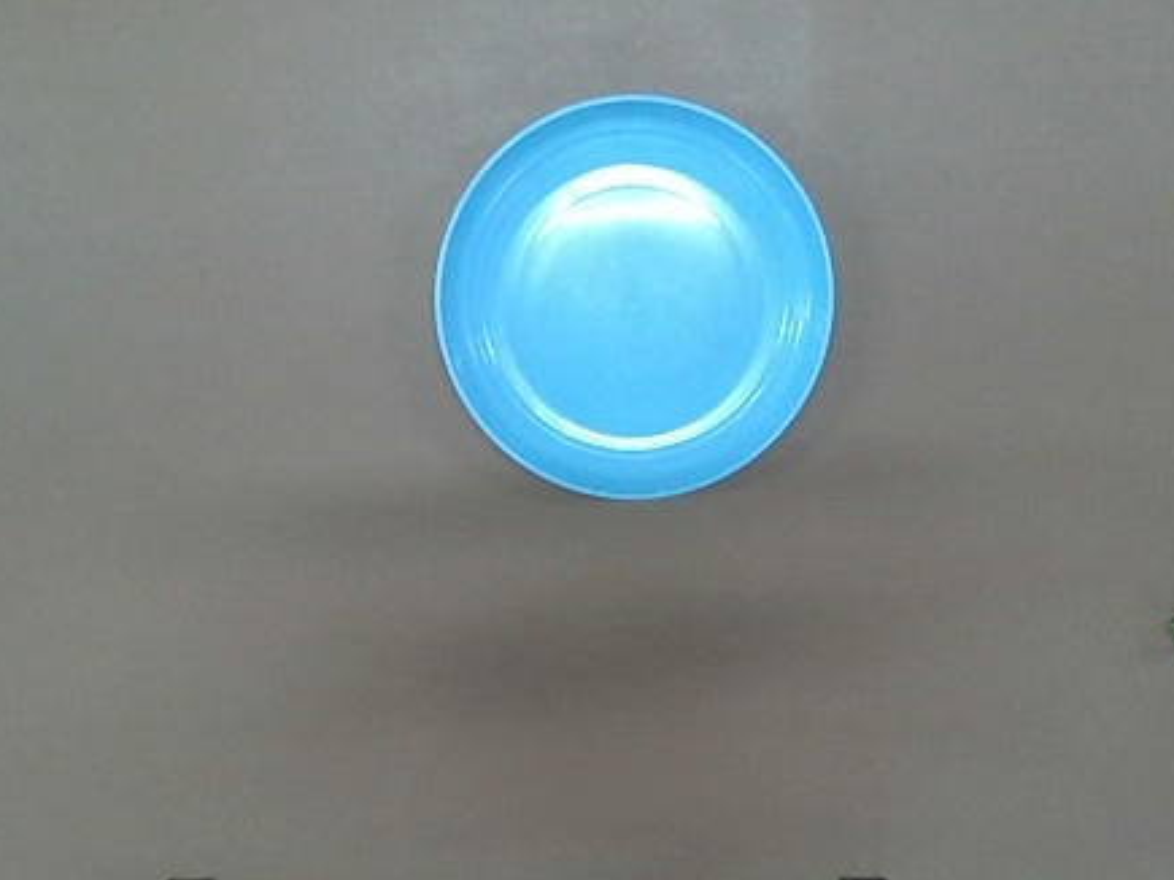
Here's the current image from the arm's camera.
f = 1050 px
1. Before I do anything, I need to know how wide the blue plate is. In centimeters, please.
About 19.7 cm.
